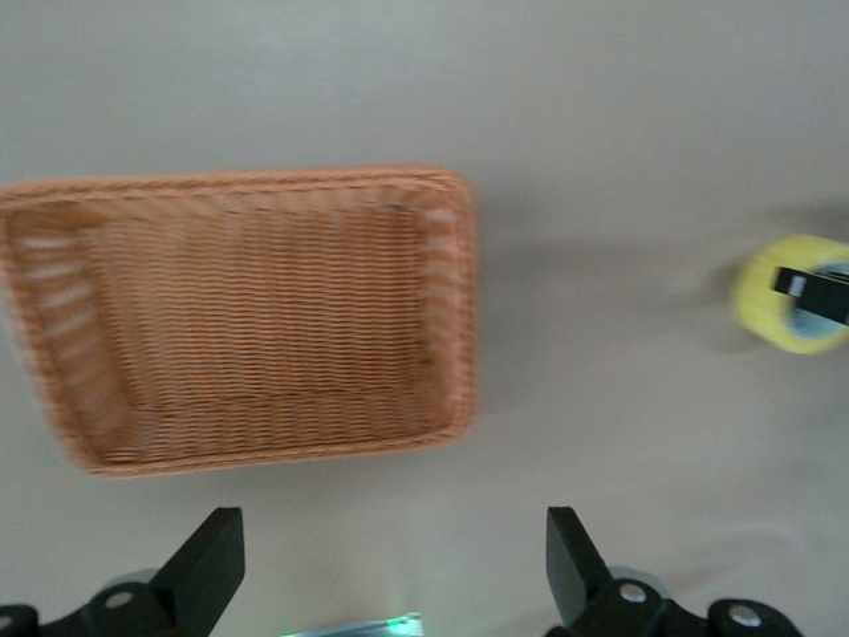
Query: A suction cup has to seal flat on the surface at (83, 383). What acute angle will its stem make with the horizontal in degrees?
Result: 22
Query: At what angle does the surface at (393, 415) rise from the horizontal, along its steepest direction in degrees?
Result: 70
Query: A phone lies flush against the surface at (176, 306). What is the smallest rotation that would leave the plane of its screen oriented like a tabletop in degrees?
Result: 1
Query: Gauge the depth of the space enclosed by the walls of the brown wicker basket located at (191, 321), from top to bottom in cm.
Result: 5.8
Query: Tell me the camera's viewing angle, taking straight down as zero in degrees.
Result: 23
